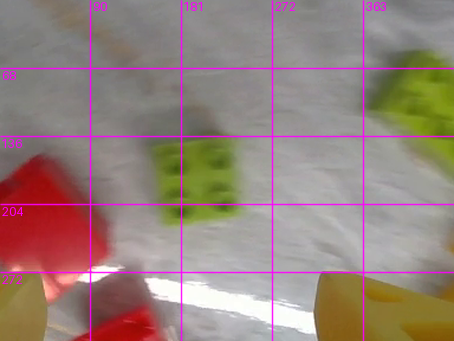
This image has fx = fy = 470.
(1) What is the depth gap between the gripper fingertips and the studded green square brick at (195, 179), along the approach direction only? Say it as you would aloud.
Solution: Seventy-nine millimetres
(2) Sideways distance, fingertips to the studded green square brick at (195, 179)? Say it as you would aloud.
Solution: Six millimetres right
